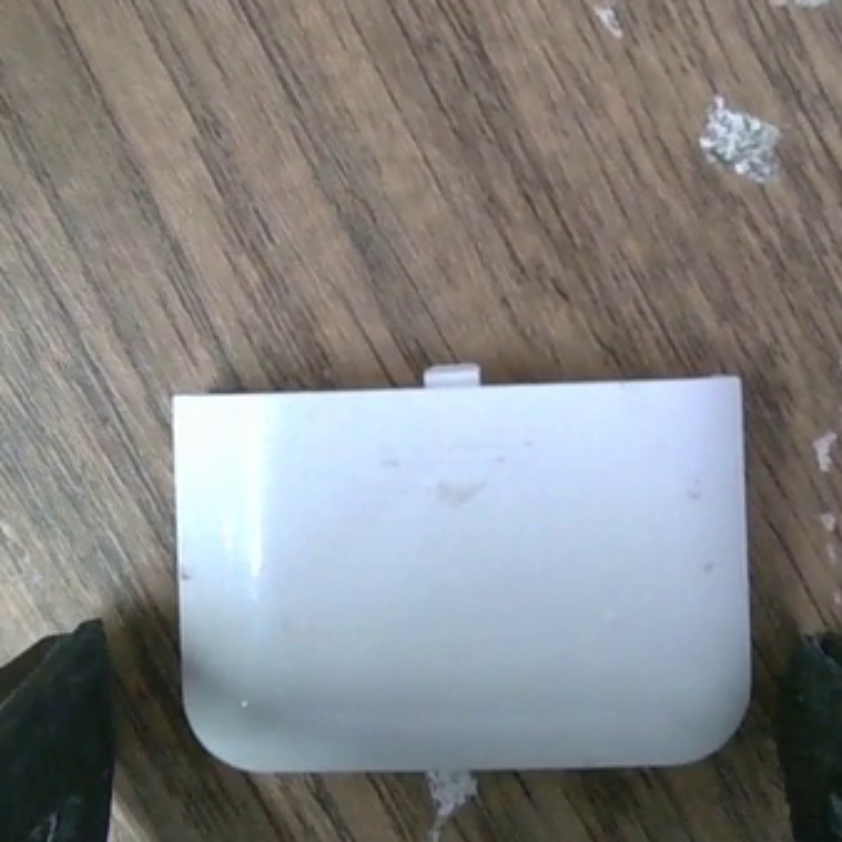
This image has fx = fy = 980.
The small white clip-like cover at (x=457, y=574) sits 88 millimetres from the camera.
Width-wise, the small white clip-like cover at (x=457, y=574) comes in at 37 millimetres.
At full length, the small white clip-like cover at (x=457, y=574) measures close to 53 millimetres.
